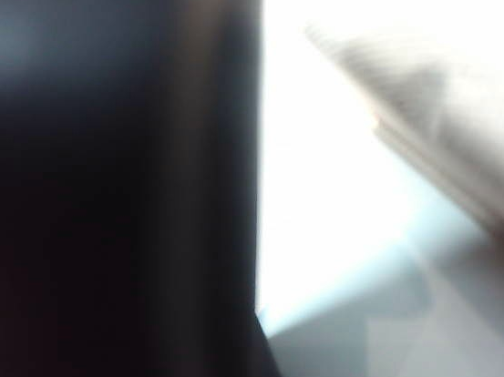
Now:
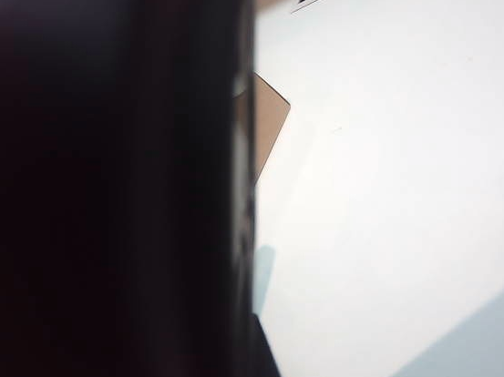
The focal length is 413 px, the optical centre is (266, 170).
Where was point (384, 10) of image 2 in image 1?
out of view
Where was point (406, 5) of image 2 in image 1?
out of view
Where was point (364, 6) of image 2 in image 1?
out of view
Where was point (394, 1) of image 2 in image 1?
out of view
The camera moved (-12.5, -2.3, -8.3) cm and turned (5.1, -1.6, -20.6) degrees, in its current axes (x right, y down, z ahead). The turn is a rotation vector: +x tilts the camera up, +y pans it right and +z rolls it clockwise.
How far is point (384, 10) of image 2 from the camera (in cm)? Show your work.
Match in image 1: out of view, so can't triangulate
Depth ≈ 47.7 cm
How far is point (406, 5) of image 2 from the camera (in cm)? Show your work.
Match in image 1: out of view, so can't triangulate
Depth ≈ 45.1 cm
